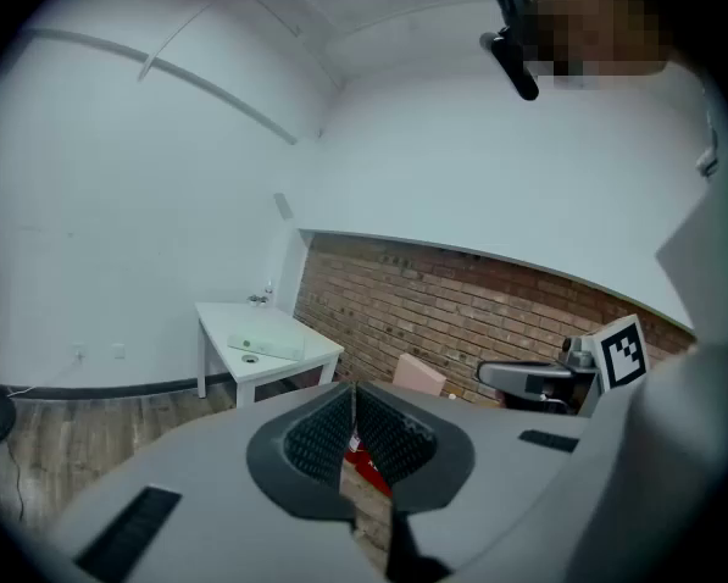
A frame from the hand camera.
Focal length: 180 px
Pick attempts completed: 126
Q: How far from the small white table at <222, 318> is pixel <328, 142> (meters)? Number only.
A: 1.629
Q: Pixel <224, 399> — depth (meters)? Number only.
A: 1.098
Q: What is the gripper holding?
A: Nothing clearly visible
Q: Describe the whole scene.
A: A wide-angle view past a gripper's dark, textured fingers shows a room with pale walls, a brick section and a wood-look floor. A white table stands near the corner with a few items on it. On the right is another grey device beside a black-and-white square marker, and part of the top right is pixelated.
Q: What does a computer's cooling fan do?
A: It moves air to carry heat away from the computer's parts.
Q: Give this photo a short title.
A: Gripper view of a sparse room
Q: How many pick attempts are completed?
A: 126 pick attempts
